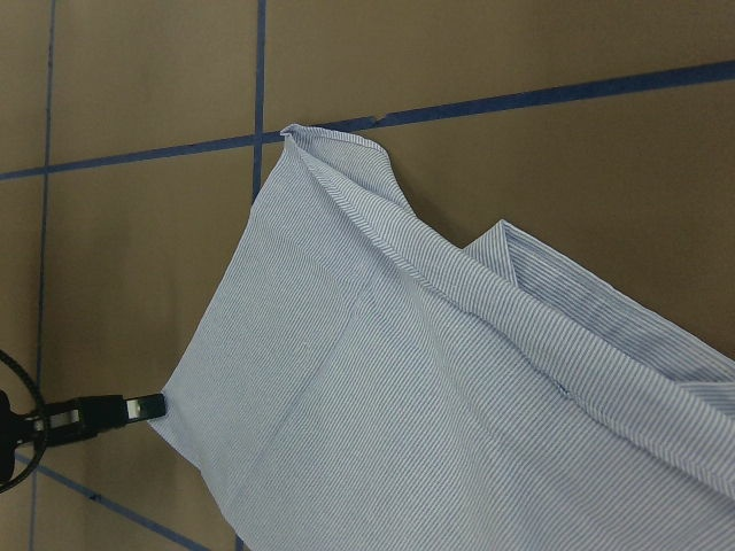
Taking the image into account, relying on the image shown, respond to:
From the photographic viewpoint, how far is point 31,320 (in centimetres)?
70.9

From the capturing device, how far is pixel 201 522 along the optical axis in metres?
0.510

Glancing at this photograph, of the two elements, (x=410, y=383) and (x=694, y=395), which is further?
(x=410, y=383)

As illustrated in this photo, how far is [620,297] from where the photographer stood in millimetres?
311

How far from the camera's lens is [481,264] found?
345mm

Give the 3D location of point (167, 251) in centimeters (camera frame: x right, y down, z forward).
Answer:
(-20.8, -2.3, 54.8)

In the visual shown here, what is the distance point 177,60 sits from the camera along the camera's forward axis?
0.547 metres

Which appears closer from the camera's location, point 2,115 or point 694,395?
point 694,395

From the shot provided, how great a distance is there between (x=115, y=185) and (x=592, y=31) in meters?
0.512

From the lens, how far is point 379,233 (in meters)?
0.380

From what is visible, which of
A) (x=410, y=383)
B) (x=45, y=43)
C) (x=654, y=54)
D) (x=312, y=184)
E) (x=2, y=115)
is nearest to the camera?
(x=654, y=54)

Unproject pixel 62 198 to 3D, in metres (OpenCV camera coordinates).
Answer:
(-0.387, -0.096, 0.670)

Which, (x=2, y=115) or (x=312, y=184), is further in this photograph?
(x=2, y=115)

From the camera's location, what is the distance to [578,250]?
1.074 feet

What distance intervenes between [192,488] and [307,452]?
6.73 inches

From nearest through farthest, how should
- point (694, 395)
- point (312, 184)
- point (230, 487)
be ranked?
1. point (694, 395)
2. point (312, 184)
3. point (230, 487)

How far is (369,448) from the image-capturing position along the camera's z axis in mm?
392

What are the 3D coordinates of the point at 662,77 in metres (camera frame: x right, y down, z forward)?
(0.168, -0.113, 0.303)

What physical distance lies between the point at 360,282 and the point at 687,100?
0.773 ft

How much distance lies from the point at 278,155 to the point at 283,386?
19.8 cm

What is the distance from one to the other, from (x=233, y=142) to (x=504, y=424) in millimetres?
343

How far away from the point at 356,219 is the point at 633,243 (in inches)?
7.27

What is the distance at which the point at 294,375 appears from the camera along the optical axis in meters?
0.432
